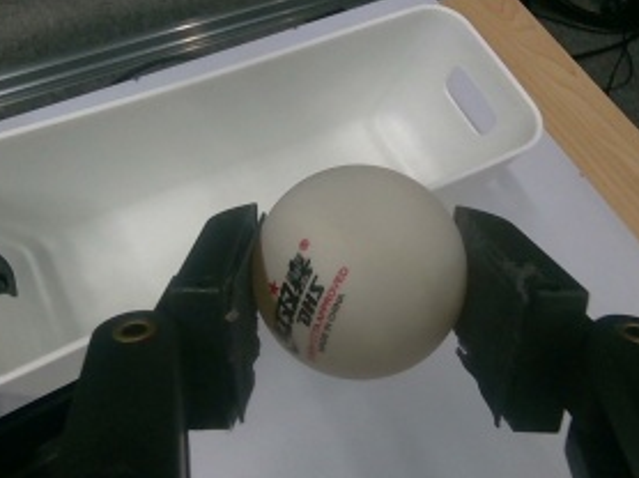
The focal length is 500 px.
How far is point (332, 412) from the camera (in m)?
0.265
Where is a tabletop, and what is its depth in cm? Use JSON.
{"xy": [368, 437], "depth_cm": 26.2}
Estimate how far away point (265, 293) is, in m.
0.088
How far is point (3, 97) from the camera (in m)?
1.080
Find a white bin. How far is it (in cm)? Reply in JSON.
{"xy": [196, 152], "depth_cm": 28.0}
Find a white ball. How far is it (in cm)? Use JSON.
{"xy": [355, 270], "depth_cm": 8.1}
